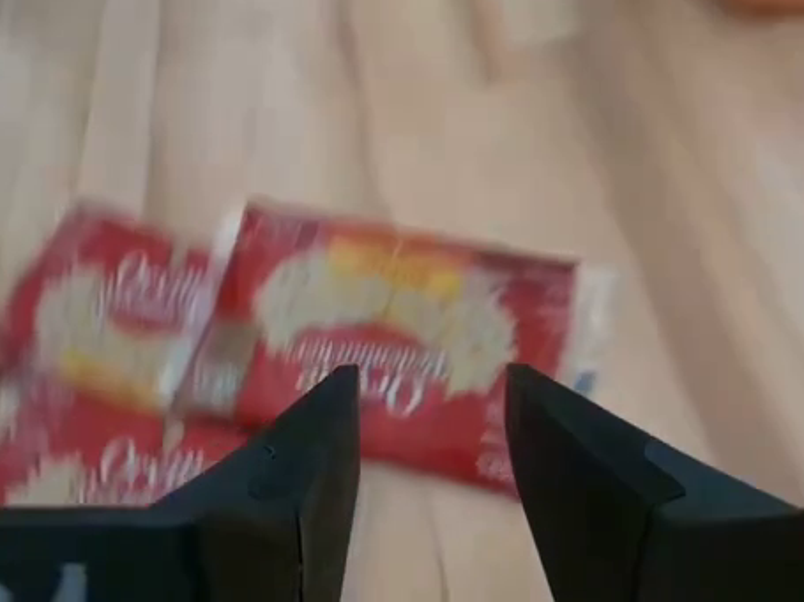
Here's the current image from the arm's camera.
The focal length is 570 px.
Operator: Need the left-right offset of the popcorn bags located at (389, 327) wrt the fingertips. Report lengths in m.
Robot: 0.008 metres to the left
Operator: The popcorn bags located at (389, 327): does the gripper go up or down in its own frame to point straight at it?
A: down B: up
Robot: A: down
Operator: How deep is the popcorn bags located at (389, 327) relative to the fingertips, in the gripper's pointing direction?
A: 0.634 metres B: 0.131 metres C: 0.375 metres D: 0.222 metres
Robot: B: 0.131 metres
